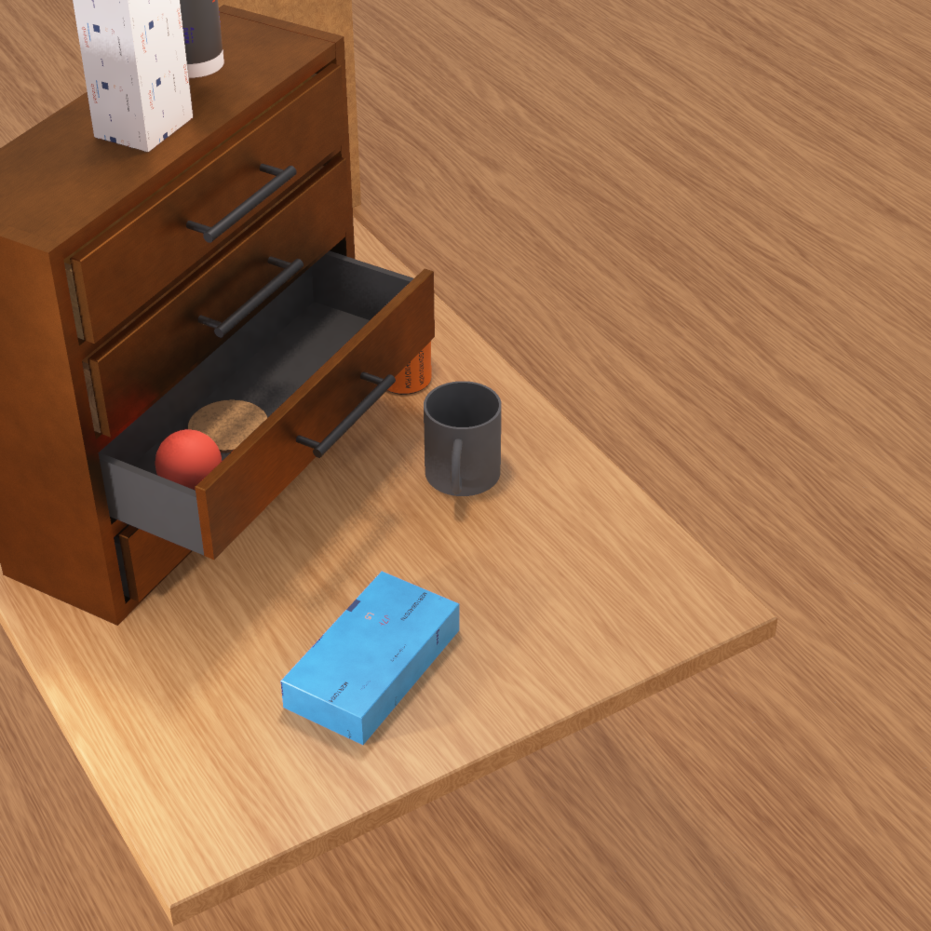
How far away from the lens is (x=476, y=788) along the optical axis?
2481 mm

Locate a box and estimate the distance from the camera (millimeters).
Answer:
(371,657), 1709 millimeters

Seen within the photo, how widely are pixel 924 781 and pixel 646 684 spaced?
3.005ft

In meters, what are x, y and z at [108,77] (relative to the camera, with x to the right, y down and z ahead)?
(-0.331, -0.360, 1.603)

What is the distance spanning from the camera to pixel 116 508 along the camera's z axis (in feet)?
5.66

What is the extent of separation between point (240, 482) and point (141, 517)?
0.11 m

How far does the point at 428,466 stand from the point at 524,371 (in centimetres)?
130.6

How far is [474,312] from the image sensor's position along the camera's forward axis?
11.115 ft

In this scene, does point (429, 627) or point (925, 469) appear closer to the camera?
point (429, 627)

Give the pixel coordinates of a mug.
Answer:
[462,449]

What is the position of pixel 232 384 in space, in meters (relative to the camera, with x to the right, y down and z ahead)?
(-0.257, -0.090, 1.901)

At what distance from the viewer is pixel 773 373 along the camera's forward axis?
3.23 m

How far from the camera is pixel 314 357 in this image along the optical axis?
76.34 inches

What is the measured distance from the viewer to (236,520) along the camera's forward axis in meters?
1.70

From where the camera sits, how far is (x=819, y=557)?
9.353ft

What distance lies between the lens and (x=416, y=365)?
81.51 inches

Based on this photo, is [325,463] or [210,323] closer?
[210,323]

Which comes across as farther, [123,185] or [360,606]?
[360,606]

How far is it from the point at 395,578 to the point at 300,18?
6.090ft
